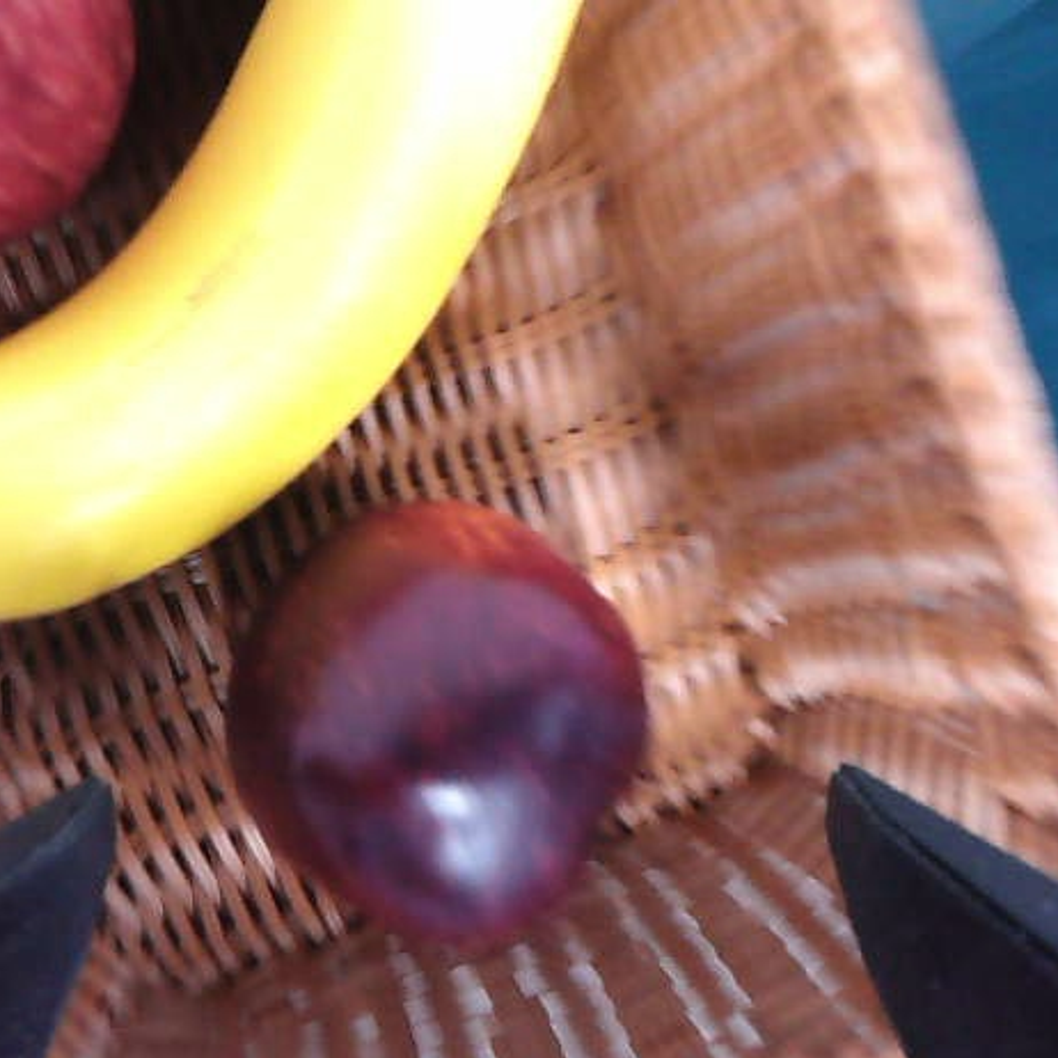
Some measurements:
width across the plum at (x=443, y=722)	6cm.
